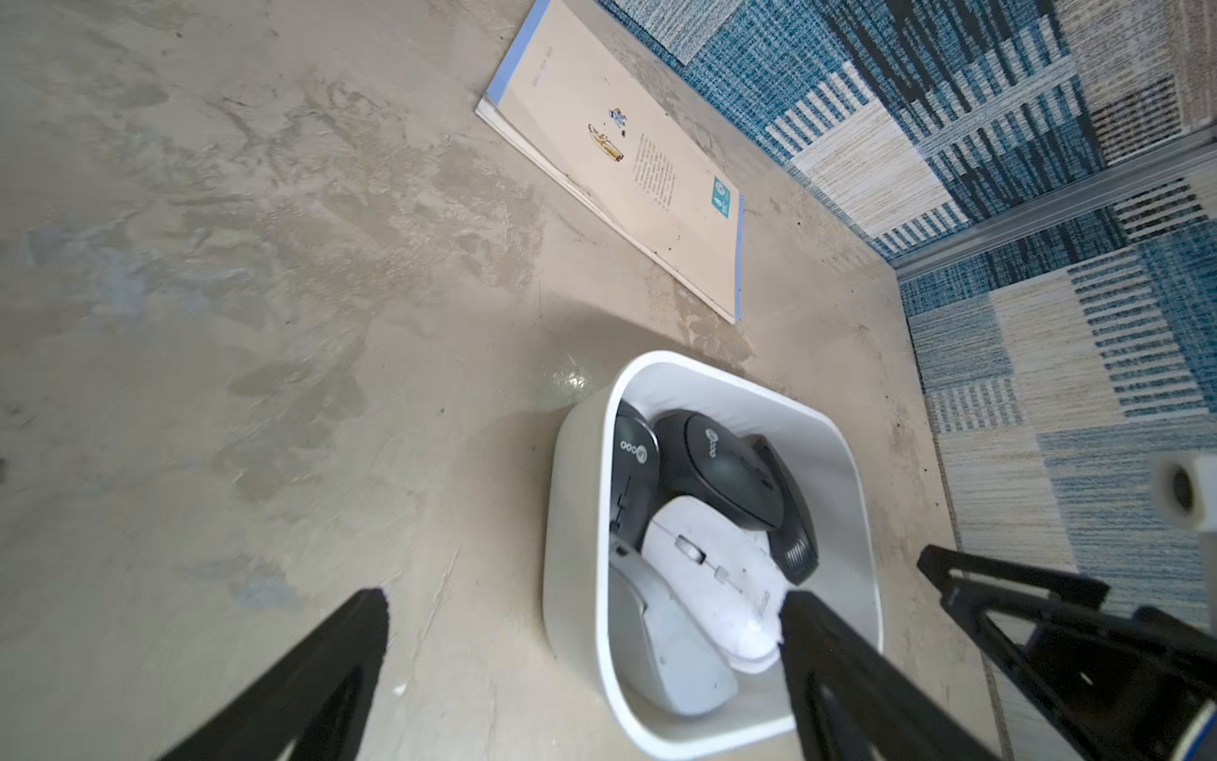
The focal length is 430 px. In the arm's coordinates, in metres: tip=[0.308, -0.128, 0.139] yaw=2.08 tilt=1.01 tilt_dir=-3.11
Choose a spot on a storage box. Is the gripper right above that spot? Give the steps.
Storage box: at (665, 382)
Spot straight below the gripper: (423, 583)
Gap right in the image ≈ 0.107 m
Gap up in the image ≈ 0.096 m
Image right, in the arm's axes = (cos(yaw), sin(yaw)) = (cos(2.08), sin(2.08)) = (-0.487, 0.873)
Image up, in the arm's axes = (-sin(yaw), cos(yaw)) = (-0.873, -0.487)
Move = gap right × image right + gap up × image up = 0.107 × (-0.487, 0.873) + 0.096 × (-0.873, -0.487) = (-0.136, 0.047) m
New position = tip + move = (0.308, -0.128) + (-0.136, 0.047) = (0.172, -0.081) m
Length of the move = √((-0.136)² + 0.047²) = 0.144 m
Lined up (within 0.02 m)? 0.144 ≥ 0.02, so no
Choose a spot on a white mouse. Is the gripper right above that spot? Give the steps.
White mouse: at (729, 582)
Spot straight below the gripper: (423, 583)
Gap right in the image ≈ 0.145 m
Gap up in the image ≈ -0.003 m
Image right, in the arm's axes = (cos(yaw), sin(yaw)) = (cos(2.08), sin(2.08)) = (-0.487, 0.873)
Image up, in the arm's axes = (-sin(yaw), cos(yaw)) = (-0.873, -0.487)
Move = gap right × image right + gap up × image up = 0.145 × (-0.487, 0.873) + (-0.003) × (-0.873, -0.487) = (-0.068, 0.128) m
New position = tip + move = (0.308, -0.128) + (-0.068, 0.128) = (0.240, 0.000) m
Length of the move = √((-0.068)² + 0.128²) = 0.145 m
Lined up (within 0.02 m)? 0.145 ≥ 0.02, so no
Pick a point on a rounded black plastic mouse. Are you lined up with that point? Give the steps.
Rounded black plastic mouse: at (712, 468)
Spot straight below the gripper: (423, 583)
Gap right in the image ≈ 0.144 m
Gap up in the image ≈ 0.053 m
Image right, in the arm's axes = (cos(yaw), sin(yaw)) = (cos(2.08), sin(2.08)) = (-0.487, 0.873)
Image up, in the arm's axes = (-sin(yaw), cos(yaw)) = (-0.873, -0.487)
Move = gap right × image right + gap up × image up = 0.144 × (-0.487, 0.873) + 0.053 × (-0.873, -0.487) = (-0.116, 0.100) m
New position = tip + move = (0.308, -0.128) + (-0.116, 0.100) = (0.192, -0.028) m
Length of the move = √((-0.116)² + 0.100²) = 0.153 m
Lined up (within 0.02 m)? 0.153 ≥ 0.02, so no
